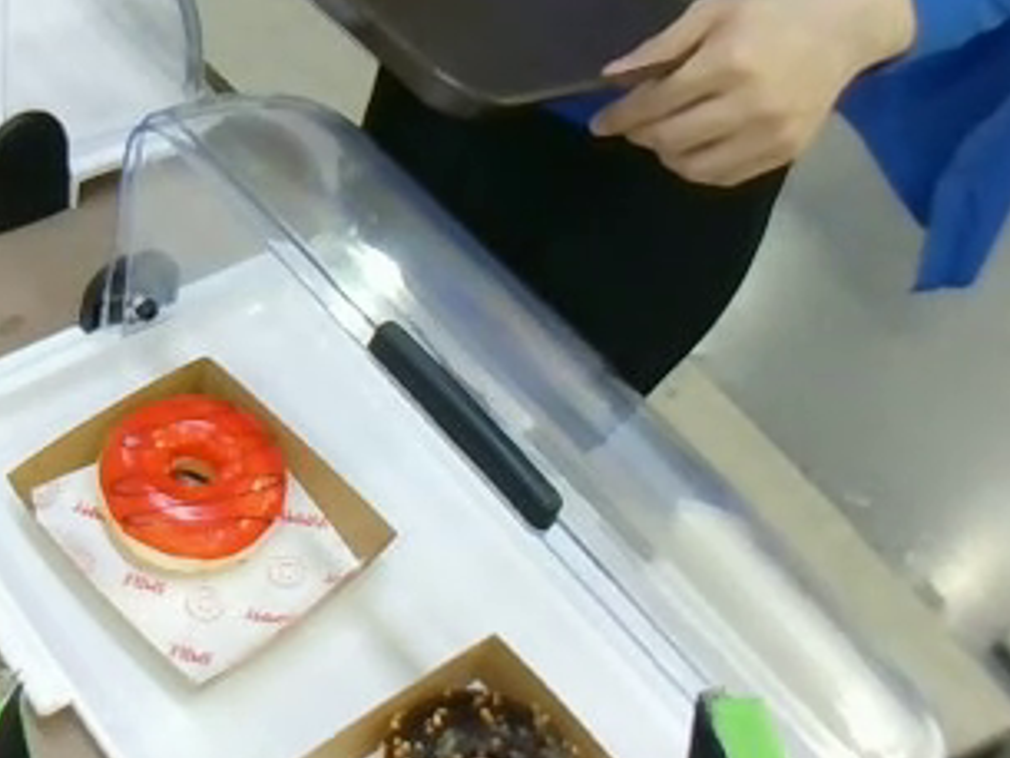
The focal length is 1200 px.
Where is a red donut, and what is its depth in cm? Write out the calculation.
Position in the image: (190, 468)
Edge pixels: (111, 521), (274, 440)
Apparent size = sqrt((274 - 111)**2 + (521 - 440)**2) = 182 px
Real size ~ 8.9 cm
Distance = focal length * real size / apparent size = 1200 * 8.9 / 182 = 58.7 cm
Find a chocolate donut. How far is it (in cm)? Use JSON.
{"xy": [461, 739], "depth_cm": 50.8}
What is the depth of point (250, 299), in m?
0.670
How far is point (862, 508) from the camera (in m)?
1.942
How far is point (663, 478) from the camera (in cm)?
43.2
